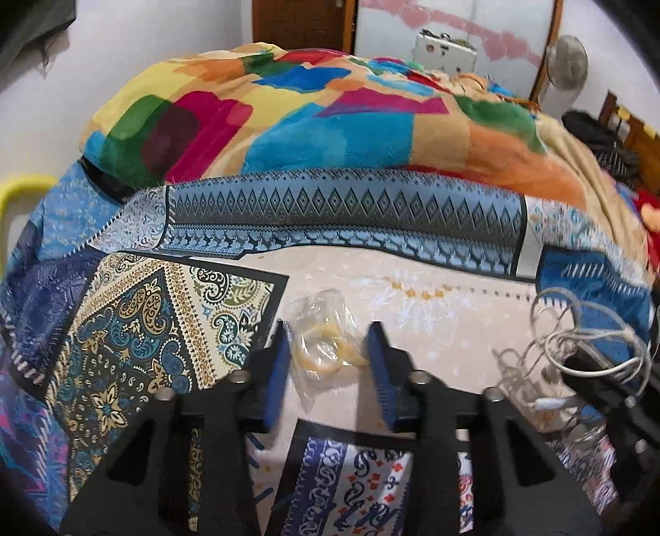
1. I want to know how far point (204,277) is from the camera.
I'd estimate 13.9 cm.
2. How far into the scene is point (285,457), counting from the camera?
It's about 8.4 cm away.
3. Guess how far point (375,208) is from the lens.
It's roughly 19.6 cm from the lens.
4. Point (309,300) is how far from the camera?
Estimated at 12.9 cm.
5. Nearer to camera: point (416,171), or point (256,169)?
point (416,171)
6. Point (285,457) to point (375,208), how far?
Best guess: 17.9 cm.
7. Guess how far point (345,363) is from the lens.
That's 11.0 cm.
